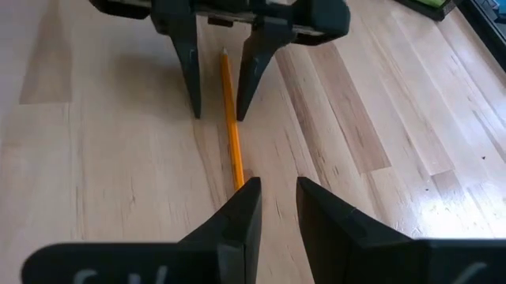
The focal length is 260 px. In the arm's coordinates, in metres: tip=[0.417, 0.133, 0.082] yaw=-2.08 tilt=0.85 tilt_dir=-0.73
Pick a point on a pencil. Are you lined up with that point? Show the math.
Pencil: pixel (236, 158)
Spot straight below the gripper: (242, 220)
Gap right in the picture ≈ -0.009 m
Gap up in the picture ≈ 0.047 m
Picture right, in the arm's axes = (cos(yaw), sin(yaw)) = (cos(-2.08), sin(-2.08)) = (-0.487, -0.873)
Picture up, in the arm's axes = (-sin(yaw), cos(yaw)) = (0.873, -0.487)
Move = gap right × picture right + gap up × picture up = -0.009 × (-0.487, -0.873) + 0.047 × (0.873, -0.487) = (0.045, -0.015) m
Target = tip + move = (0.417, 0.133) + (0.045, -0.015) = (0.462, 0.118) m
Distance to move = √(0.045² + (-0.015)²) = 0.047 m
Lined up (within 0.02 m)? 0.047 ≥ 0.02, so no
